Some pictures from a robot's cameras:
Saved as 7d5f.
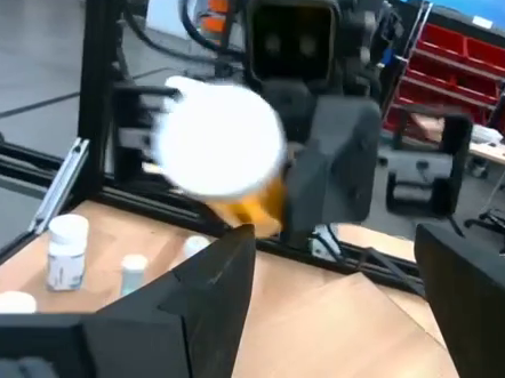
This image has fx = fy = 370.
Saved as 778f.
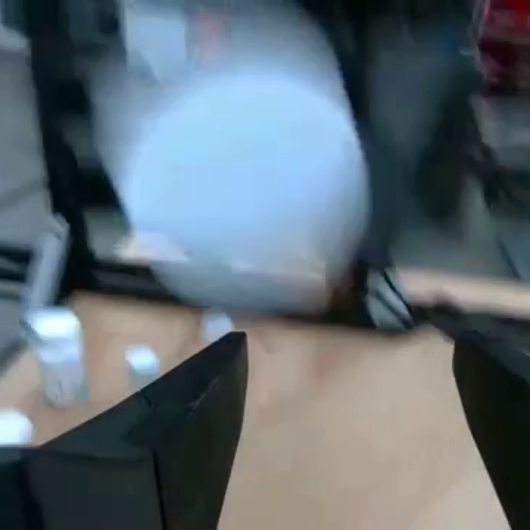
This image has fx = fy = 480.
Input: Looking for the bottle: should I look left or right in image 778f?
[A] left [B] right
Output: A
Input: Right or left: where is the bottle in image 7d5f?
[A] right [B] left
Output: B
